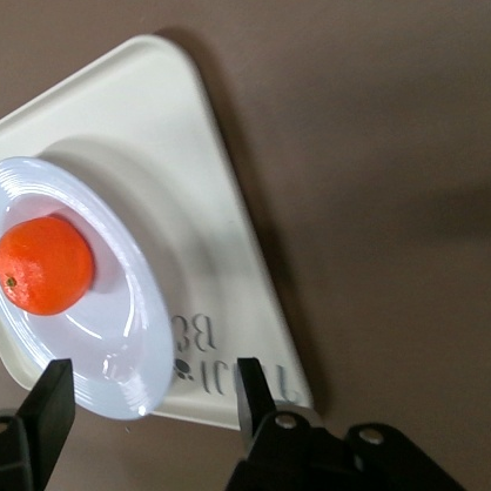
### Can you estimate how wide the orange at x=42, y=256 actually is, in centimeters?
7.1 cm.

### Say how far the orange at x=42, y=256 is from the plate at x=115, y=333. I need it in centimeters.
10.1 cm.

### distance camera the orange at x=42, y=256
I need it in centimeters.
32.2 cm.

